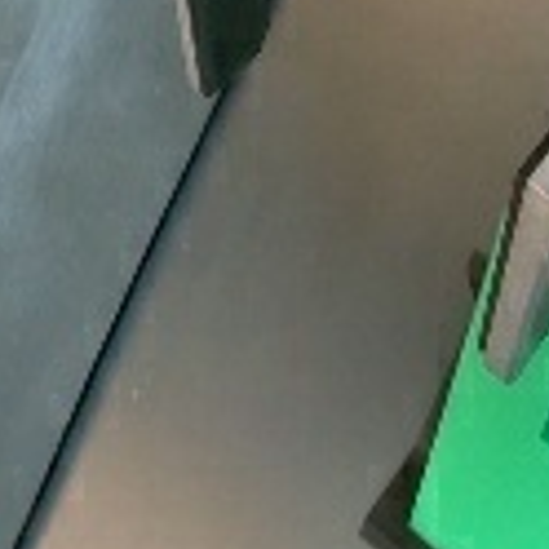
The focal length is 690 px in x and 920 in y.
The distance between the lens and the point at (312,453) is 0.298 m.
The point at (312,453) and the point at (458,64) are 0.145 m apart.
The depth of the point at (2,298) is 0.323 m.
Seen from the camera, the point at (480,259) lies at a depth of 0.239 m.
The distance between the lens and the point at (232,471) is 0.310 m.
